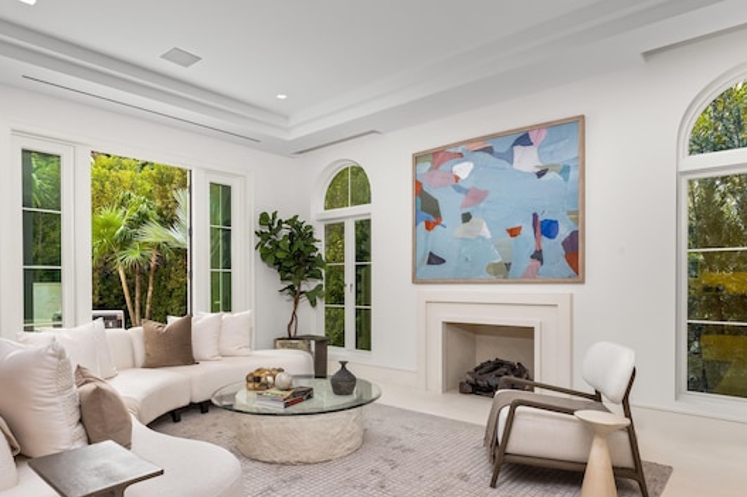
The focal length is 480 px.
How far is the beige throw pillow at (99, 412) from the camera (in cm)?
210.9
